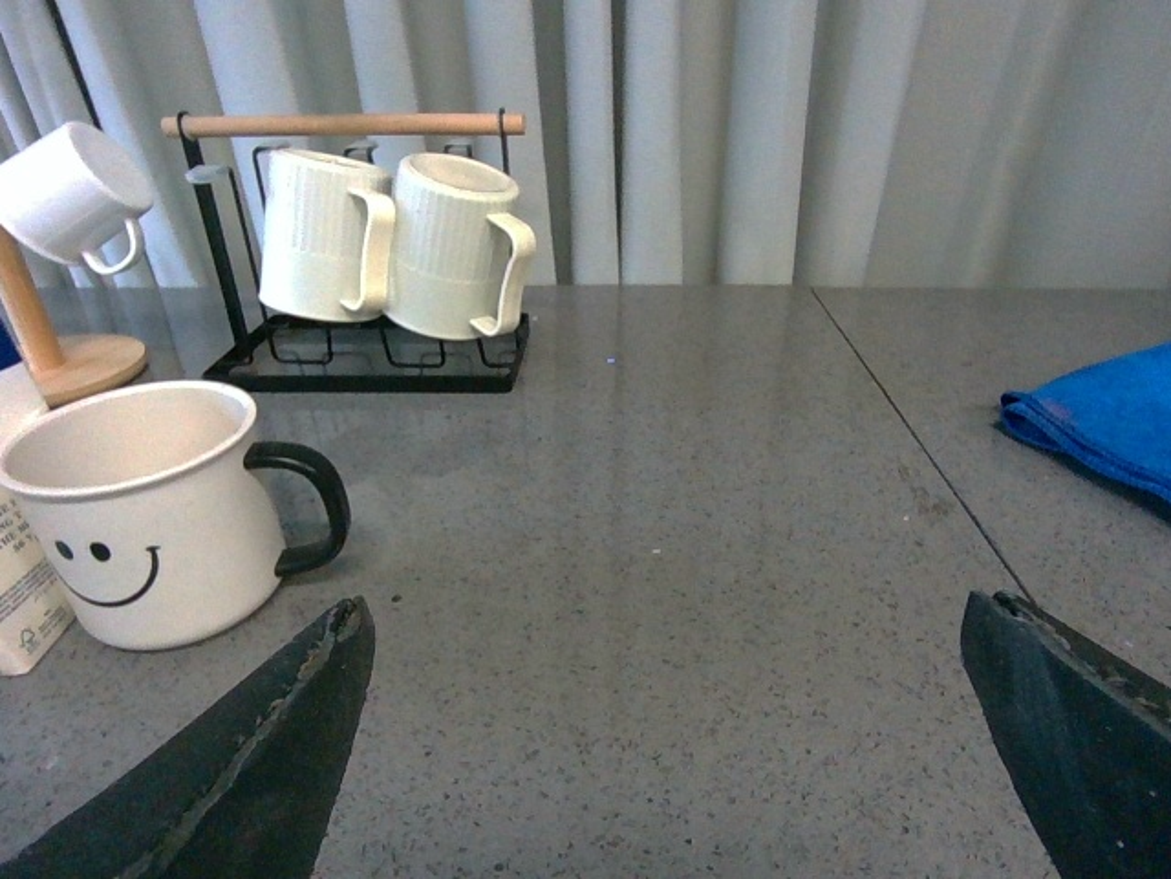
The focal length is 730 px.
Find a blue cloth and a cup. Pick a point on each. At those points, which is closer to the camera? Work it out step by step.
Blue cloth: pixel (1098, 427), depth ~ 42.2 cm
Cup: pixel (154, 513), depth ~ 27.1 cm
Comparison: 27.1 < 42.2
Closer to the camera: cup
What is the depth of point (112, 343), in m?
0.581
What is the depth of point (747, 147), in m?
0.677
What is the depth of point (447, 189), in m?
0.426
